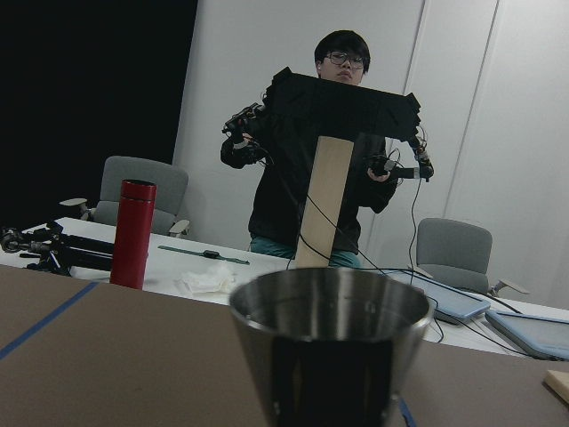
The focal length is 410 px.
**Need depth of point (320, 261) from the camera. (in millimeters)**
That's 1216 millimeters.

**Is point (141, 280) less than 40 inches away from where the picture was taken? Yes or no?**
yes

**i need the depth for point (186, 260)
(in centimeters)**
Somewhere near 109.8 centimeters.

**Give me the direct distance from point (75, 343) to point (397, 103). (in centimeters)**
99.4 centimeters

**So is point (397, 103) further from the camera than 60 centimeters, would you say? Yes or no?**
yes

